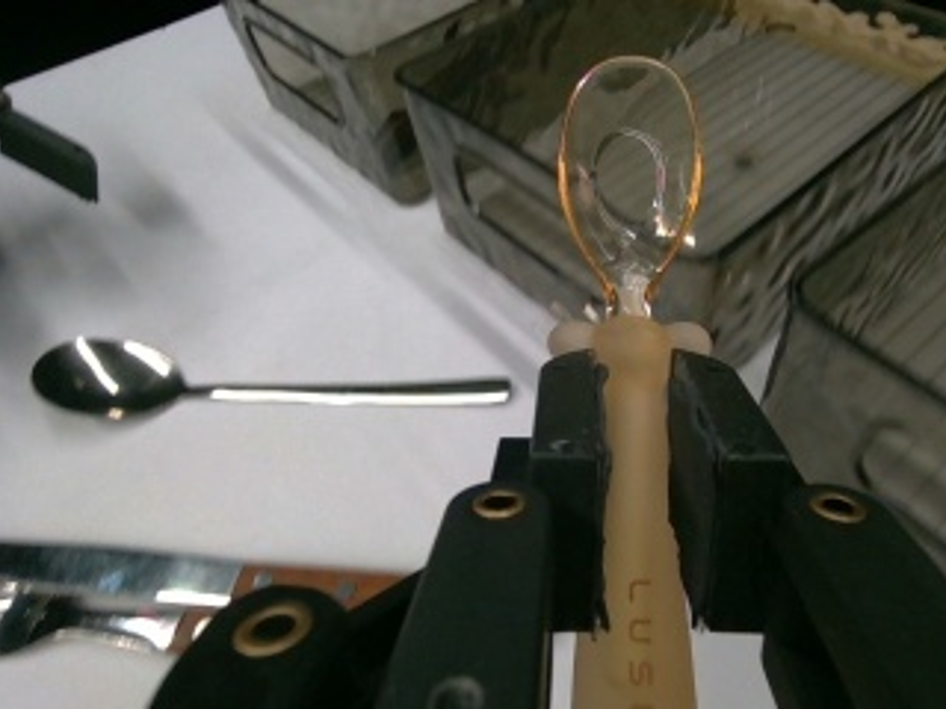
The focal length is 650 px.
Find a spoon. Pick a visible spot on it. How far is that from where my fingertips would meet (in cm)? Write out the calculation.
Where the fingertips would meet: at (618, 392), depth: about 11.2 cm
Spoon: at (107, 376), depth: about 24.8 cm
Ahead = object depth - fingertip depth = 24.8 - 11.2 = 13.6 cm
Right of the fingertips: about -18.7 cm
Down from the fingertips: about 0.2 cm
Distance = sqrt(ahead^2 + right^2 + down^2) = sqrt(13.6^2 + (-18.7)^2 + 0.2^2) = 23.1 cm
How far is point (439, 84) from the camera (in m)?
0.262
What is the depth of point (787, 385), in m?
0.176
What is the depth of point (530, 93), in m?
0.296
